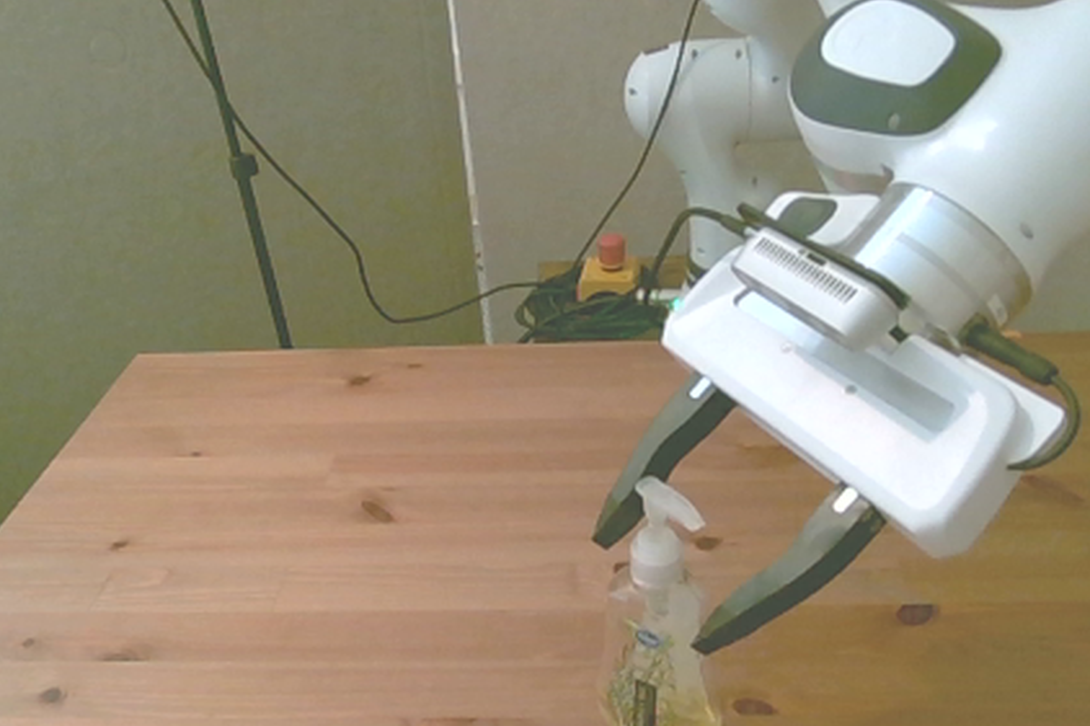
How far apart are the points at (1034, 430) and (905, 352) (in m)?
0.07
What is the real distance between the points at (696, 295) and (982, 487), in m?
0.19
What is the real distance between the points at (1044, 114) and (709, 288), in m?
0.18
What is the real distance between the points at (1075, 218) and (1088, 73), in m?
0.06
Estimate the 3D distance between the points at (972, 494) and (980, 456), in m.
0.02
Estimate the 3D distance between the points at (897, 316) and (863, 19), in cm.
15.8
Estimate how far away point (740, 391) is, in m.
0.50
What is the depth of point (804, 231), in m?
0.50
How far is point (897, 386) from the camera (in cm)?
45.3
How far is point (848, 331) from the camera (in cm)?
47.9
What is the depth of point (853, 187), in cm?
54.0
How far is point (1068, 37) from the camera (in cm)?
45.8
